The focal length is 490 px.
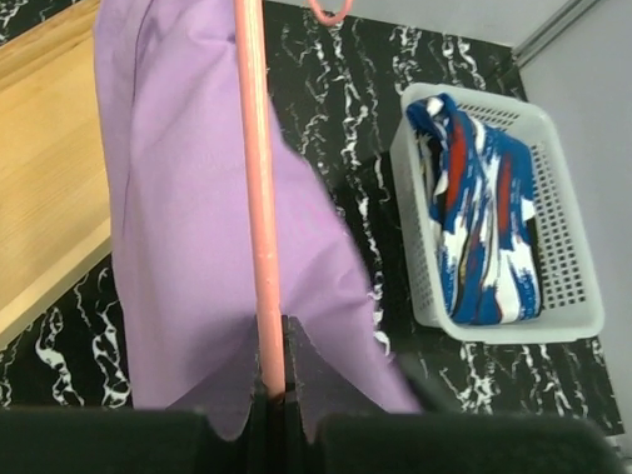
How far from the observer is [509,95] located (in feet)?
3.000

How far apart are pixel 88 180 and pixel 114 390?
0.242m

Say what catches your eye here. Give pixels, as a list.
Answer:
- pink hanger (257,199)

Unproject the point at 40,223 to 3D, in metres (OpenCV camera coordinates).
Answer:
(-0.302, -0.015, 0.517)

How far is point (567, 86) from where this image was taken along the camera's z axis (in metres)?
0.888

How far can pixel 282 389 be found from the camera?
98mm

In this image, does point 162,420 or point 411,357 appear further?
point 411,357

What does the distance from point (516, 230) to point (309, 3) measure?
46.7cm

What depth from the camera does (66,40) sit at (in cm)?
58.9

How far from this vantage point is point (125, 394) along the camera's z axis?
19.45 inches

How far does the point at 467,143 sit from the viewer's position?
0.591 m

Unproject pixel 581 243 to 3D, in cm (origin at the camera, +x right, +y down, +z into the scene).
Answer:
(36.3, 1.0, 68.8)

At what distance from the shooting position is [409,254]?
0.667m

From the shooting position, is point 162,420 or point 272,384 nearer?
point 162,420

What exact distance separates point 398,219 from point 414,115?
0.158 m

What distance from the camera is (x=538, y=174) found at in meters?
0.754

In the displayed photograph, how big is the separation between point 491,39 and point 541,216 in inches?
15.57

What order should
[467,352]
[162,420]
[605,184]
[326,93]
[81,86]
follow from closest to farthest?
[162,420]
[81,86]
[467,352]
[326,93]
[605,184]
